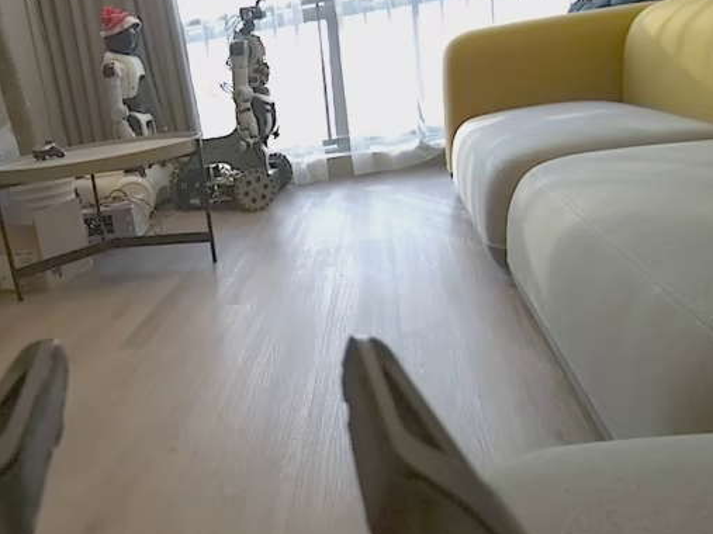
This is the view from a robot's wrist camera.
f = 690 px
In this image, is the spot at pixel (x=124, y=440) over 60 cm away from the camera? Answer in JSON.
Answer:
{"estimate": true}
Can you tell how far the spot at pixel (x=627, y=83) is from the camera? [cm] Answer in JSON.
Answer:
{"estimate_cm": 275.8}
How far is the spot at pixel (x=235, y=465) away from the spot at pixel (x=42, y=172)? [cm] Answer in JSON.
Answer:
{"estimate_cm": 139.6}
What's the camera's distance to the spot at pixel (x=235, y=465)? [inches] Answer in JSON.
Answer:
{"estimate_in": 46.7}
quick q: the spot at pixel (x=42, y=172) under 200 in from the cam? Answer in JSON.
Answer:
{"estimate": true}
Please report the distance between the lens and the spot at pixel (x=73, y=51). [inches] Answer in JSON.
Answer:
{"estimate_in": 142.8}
